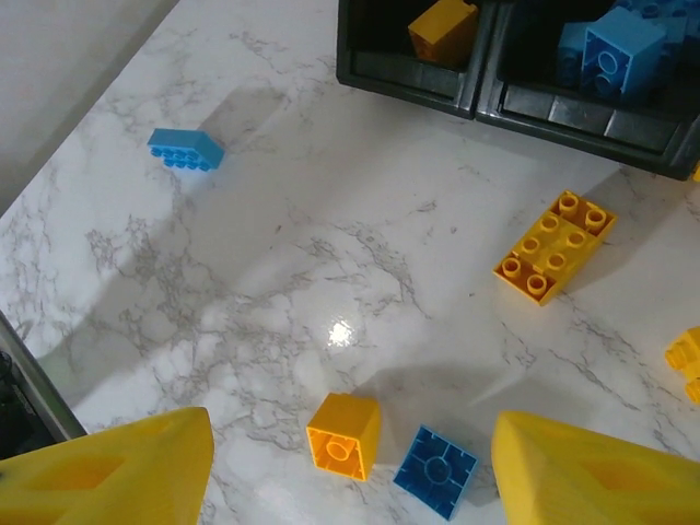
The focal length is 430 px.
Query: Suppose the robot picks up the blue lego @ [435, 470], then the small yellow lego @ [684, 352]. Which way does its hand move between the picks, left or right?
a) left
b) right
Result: b)
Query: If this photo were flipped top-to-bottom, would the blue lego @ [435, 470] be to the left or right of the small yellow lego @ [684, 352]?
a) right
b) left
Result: b)
